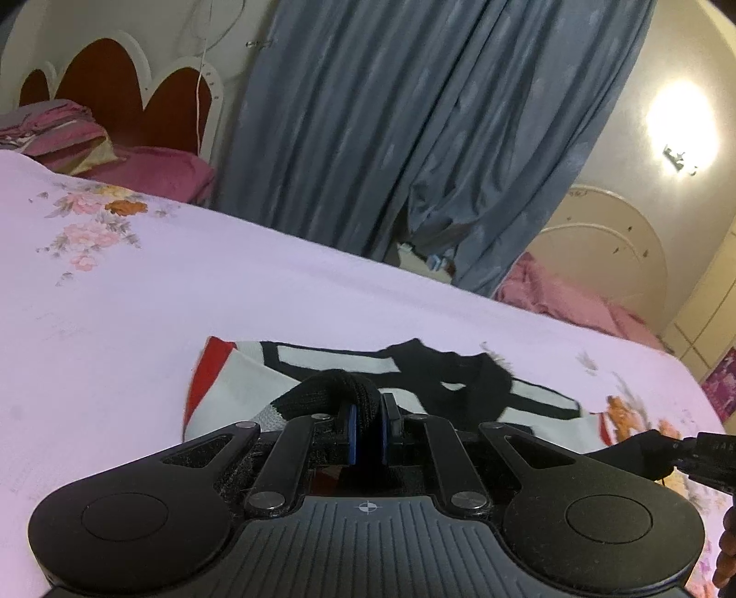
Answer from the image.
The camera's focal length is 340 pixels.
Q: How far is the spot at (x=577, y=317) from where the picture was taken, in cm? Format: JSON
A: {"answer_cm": 148.0}
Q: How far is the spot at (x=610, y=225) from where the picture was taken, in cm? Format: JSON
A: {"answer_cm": 152.2}
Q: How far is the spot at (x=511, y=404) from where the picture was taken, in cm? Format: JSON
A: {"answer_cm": 32.5}
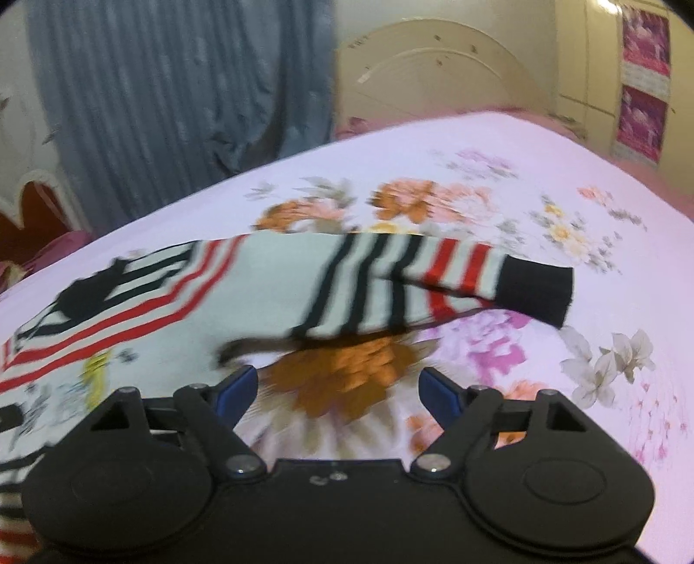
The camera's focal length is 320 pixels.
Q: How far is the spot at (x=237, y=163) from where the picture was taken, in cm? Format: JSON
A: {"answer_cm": 137.7}
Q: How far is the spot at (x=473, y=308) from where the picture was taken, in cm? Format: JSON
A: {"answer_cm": 25.1}
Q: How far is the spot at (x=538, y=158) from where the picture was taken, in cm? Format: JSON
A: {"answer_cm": 42.5}
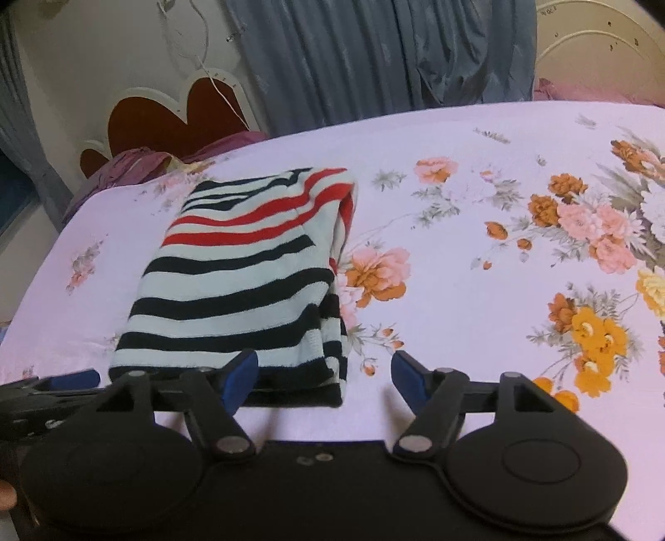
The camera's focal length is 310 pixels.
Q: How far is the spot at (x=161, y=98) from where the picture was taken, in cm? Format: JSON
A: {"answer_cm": 135.0}
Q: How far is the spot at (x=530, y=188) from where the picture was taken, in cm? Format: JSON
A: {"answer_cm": 28.7}
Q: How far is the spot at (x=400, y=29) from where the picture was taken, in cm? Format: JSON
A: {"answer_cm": 101.8}
